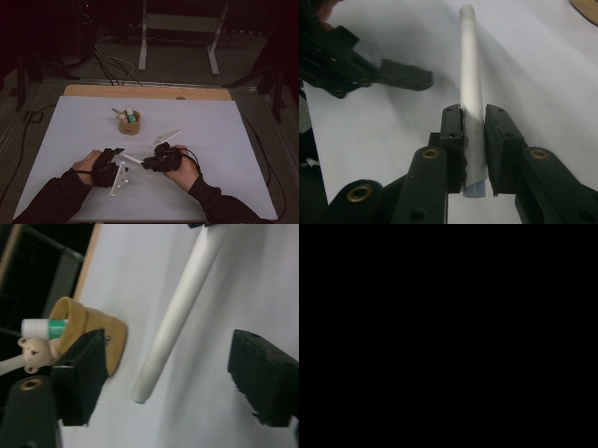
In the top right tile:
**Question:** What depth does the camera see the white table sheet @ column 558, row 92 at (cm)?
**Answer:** about 17.4 centimeters

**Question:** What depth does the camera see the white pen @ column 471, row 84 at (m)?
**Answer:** about 0.096 meters

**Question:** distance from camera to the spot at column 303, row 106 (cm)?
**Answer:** about 110.5 centimeters

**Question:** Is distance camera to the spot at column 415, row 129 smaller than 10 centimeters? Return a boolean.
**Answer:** false

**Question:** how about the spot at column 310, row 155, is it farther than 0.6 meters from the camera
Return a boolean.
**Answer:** false

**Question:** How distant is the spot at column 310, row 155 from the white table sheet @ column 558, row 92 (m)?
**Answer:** about 0.334 meters

